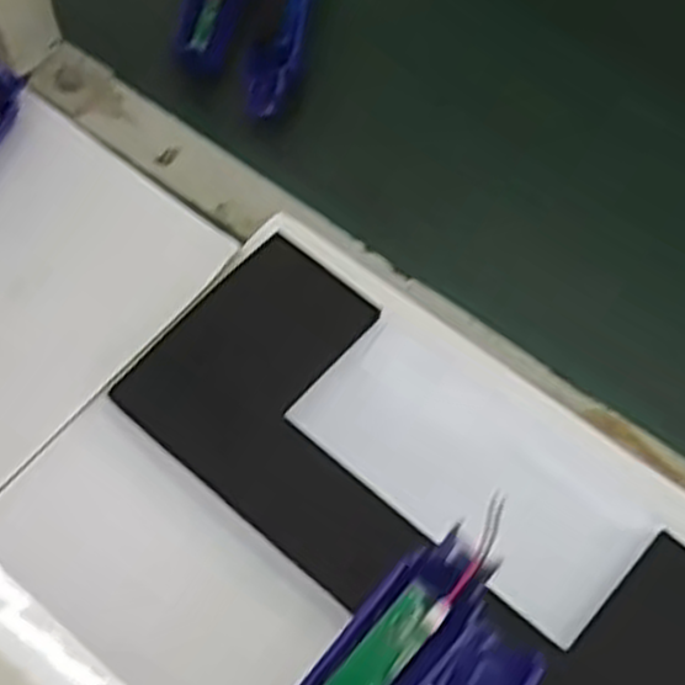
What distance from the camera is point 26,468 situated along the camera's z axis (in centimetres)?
47.9

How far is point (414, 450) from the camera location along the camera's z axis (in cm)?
49.6

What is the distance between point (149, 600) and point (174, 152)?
10.37 inches

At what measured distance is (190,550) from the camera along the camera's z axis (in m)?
0.512

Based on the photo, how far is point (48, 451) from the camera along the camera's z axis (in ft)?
1.591

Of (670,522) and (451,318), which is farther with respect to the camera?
(451,318)

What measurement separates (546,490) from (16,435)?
27.1 centimetres

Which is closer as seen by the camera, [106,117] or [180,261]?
[180,261]

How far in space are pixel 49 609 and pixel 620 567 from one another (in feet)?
0.936

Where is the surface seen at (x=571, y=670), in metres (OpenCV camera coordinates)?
(0.107, 0.154, 0.445)

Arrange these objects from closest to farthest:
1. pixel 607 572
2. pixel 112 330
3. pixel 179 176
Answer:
pixel 607 572 → pixel 112 330 → pixel 179 176

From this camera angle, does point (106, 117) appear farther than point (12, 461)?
Yes

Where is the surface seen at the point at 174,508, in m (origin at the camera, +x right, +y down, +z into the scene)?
(-0.091, 0.089, 0.510)

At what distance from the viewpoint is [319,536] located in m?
0.529

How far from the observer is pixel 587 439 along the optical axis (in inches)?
19.91

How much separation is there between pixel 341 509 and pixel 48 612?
166 mm

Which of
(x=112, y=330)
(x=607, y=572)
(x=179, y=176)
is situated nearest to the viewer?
(x=607, y=572)

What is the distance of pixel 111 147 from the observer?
570 millimetres

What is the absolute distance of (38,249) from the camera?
0.538 m

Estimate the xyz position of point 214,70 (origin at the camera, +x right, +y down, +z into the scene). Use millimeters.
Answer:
(-80, -168, 617)

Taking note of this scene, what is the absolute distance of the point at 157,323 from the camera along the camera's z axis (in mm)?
517

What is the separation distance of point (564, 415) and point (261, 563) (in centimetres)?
18.2

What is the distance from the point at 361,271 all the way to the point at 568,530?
0.585 ft
